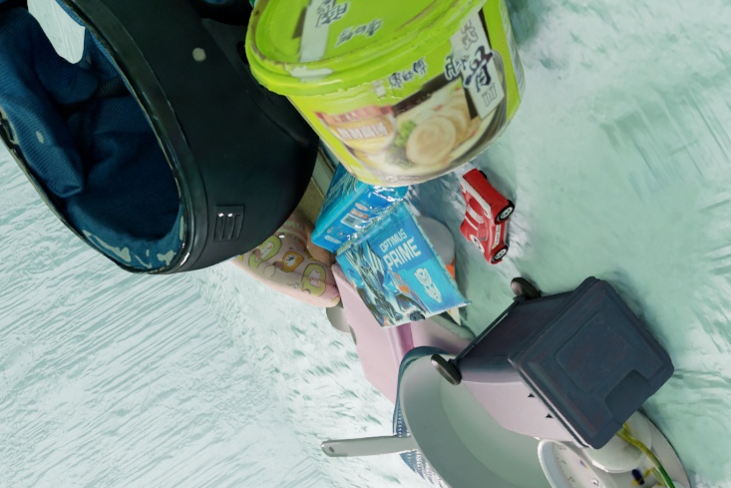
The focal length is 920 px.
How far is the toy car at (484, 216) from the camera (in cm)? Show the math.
Endpoints: (484, 173), (484, 258)
True size ≈ 6.2 cm
Size in pixels = 258 − 173 = 85 px
Depth = focal length × true size / size in pixels = 920 × 6.2 / 85 = 67.1 cm
